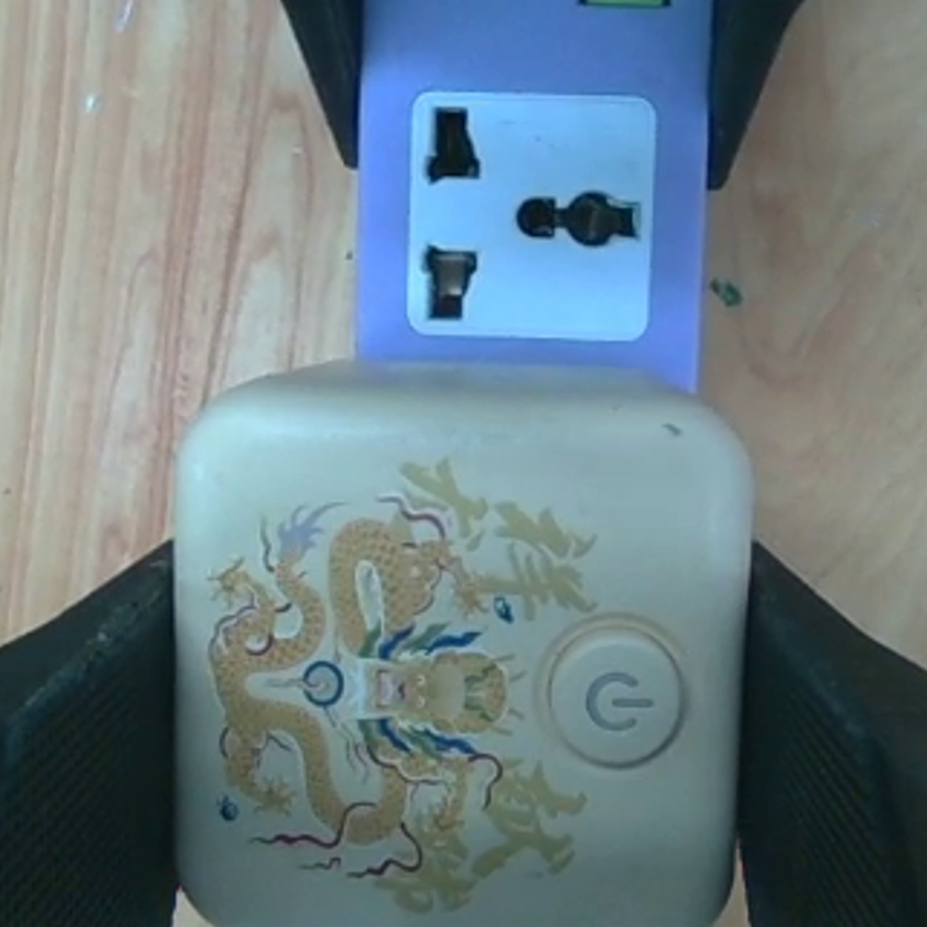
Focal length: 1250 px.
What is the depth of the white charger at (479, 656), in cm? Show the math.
Physical size ≈ 5.4 cm
Edge pixels: (178, 642), (740, 669)
Size in pixels = √((740 − 178)² + (669 − 642)²) = 563 px
Distance from the camera = focal length × physical size ÷ size in pixels = 1250 × 5.4 ÷ 563 = 12.0 cm
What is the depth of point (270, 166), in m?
0.217
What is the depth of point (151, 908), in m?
0.121
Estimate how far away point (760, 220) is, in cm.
21.4
